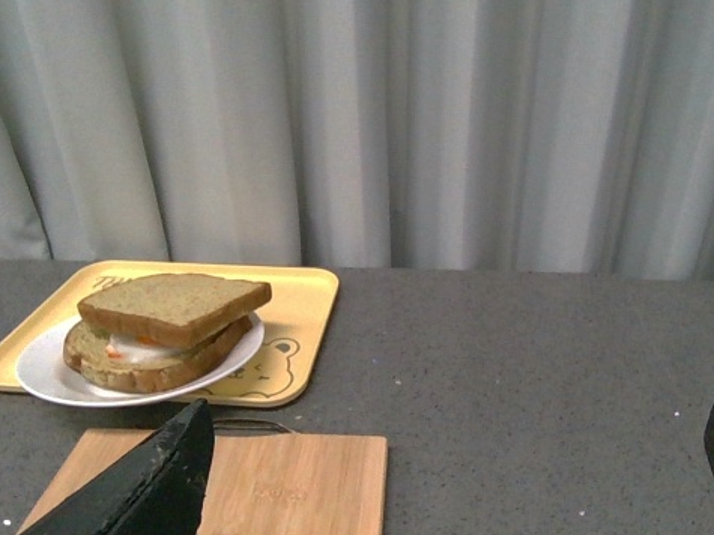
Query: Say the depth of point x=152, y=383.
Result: 48.8 cm.
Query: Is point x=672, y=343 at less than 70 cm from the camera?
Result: Yes.
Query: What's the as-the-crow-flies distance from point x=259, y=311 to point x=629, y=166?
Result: 45.2 cm.
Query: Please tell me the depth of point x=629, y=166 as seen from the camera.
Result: 67.4 cm.
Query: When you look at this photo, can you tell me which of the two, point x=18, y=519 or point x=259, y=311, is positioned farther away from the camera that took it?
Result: Point x=259, y=311.
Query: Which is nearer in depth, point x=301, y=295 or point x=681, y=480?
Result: Point x=681, y=480.
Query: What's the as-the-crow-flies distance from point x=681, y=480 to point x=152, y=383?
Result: 41.6 cm.
